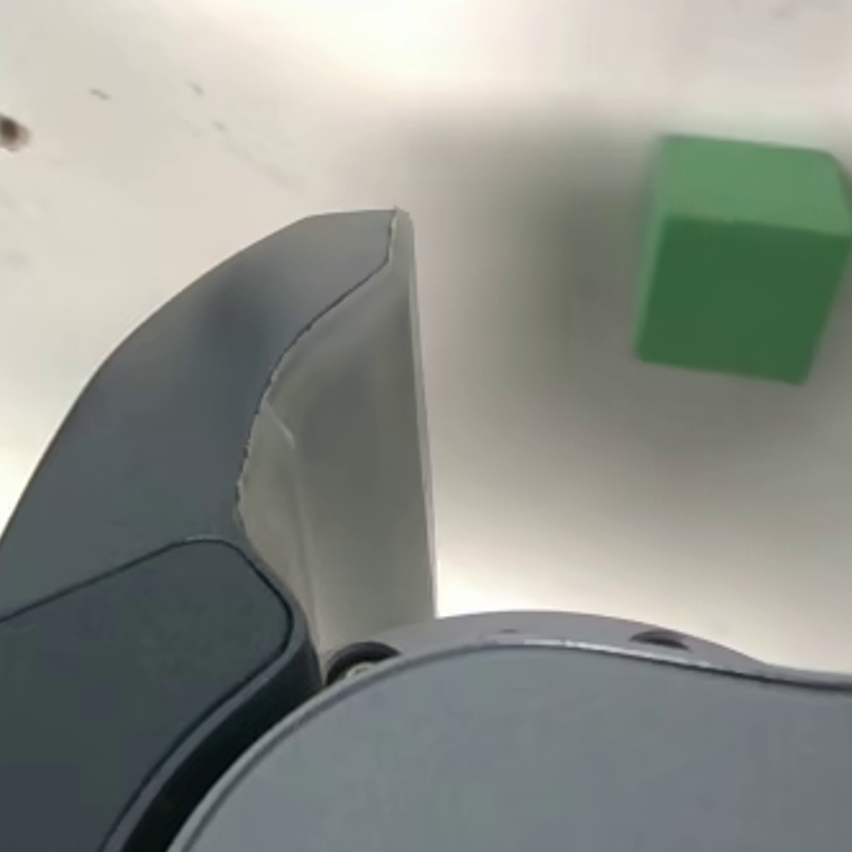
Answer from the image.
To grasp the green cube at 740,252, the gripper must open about 4.1 cm.
